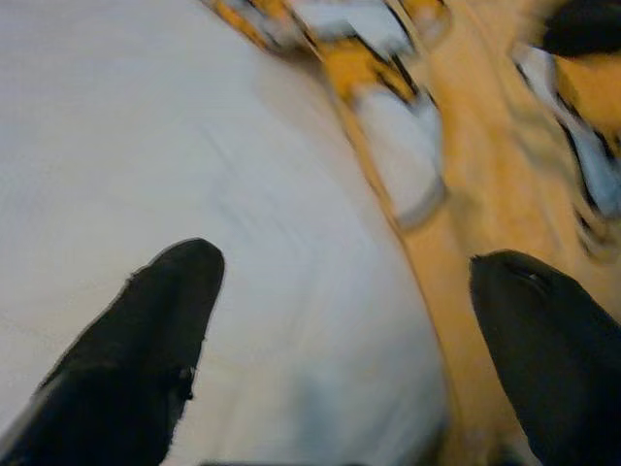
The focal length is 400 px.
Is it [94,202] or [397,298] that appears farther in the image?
[94,202]

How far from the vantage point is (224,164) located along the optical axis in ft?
1.109

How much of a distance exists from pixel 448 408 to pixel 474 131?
0.671 feet

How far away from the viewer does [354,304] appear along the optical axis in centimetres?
27.1

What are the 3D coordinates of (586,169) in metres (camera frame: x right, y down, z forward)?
(0.209, -0.049, 0.298)

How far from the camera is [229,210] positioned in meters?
0.311

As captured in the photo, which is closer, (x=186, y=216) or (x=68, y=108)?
(x=186, y=216)

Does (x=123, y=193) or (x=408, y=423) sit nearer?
(x=408, y=423)

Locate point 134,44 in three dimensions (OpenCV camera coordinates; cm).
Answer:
(-20.7, -22.0, 45.8)

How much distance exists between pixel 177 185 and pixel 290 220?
103mm

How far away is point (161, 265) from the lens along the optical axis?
8.4cm

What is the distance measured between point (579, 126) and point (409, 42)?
15.2 cm

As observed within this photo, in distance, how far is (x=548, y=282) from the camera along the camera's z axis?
7.8cm

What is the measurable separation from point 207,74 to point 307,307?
0.919 ft

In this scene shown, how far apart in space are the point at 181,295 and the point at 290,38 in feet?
1.193

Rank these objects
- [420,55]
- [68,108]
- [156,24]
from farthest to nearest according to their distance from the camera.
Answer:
1. [156,24]
2. [68,108]
3. [420,55]

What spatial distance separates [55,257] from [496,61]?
1.276 ft

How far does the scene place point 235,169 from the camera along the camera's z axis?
1.095ft

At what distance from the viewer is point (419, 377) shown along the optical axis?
27.2 cm

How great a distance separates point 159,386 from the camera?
67 mm

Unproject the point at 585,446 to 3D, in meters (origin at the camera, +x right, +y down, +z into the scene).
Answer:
(0.043, 0.033, 0.062)

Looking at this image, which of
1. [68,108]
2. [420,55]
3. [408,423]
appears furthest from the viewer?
[68,108]

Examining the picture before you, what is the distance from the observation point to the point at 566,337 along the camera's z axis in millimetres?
68
